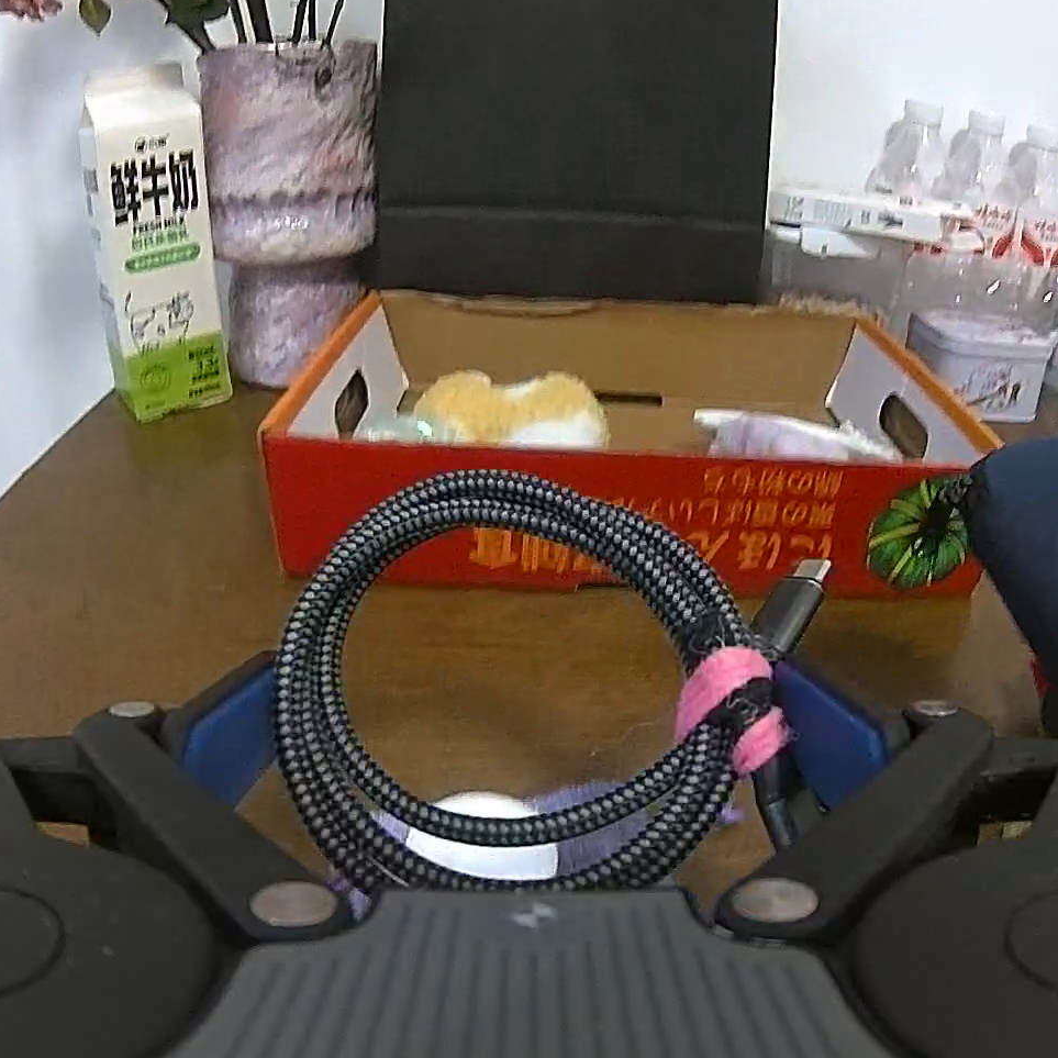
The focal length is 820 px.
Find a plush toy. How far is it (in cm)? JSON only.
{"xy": [549, 412], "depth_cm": 39.2}
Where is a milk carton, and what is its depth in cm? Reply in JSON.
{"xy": [141, 114], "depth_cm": 43.8}
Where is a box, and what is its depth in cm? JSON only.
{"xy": [653, 363], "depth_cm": 53.7}
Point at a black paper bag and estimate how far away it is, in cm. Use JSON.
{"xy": [574, 120], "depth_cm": 48.8}
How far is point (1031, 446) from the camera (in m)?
0.194
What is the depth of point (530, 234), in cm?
51.6
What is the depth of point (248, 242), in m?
0.498
